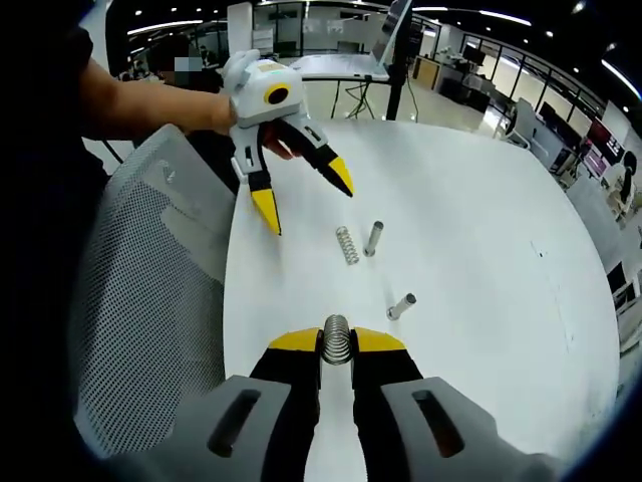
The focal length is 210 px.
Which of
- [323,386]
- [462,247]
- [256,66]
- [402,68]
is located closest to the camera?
[256,66]

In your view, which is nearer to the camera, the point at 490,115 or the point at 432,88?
the point at 490,115

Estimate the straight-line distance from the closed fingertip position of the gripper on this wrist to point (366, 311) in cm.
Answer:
11.7

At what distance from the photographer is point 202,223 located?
0.915 ft

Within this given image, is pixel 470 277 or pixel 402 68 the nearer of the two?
pixel 470 277

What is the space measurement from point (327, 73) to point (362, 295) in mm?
441

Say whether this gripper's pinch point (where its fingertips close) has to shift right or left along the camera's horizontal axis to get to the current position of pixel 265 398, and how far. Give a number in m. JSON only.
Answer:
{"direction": "left", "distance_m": 0.023}

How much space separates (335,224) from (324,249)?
0.046 meters

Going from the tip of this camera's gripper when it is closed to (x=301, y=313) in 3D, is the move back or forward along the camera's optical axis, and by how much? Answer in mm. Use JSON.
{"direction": "forward", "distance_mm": 105}

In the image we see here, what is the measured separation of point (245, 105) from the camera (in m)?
0.165

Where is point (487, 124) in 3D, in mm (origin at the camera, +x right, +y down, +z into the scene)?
(3046, -2197, 2809)

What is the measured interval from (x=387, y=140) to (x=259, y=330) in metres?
0.477

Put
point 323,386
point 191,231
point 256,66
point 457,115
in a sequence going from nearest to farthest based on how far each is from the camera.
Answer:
1. point 256,66
2. point 323,386
3. point 191,231
4. point 457,115

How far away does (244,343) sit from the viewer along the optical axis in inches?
8.10

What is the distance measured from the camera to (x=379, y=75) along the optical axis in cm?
35.5

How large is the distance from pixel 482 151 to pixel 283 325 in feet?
2.279

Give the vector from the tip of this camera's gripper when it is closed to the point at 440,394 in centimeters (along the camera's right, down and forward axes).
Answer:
(3.0, -1.5, -8.1)

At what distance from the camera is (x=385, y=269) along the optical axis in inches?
10.48

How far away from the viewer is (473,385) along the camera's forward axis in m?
0.169

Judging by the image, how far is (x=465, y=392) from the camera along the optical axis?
0.542 ft

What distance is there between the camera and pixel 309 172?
376 millimetres

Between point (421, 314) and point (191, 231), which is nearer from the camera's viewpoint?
point (421, 314)

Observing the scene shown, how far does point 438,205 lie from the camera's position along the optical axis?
0.341 m

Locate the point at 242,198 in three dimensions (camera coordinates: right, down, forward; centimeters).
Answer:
(-14.7, -6.7, 33.6)

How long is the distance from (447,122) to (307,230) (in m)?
3.227

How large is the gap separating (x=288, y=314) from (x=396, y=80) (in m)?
0.684

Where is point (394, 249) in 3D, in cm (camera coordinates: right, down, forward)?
(9.1, 1.6, 28.4)
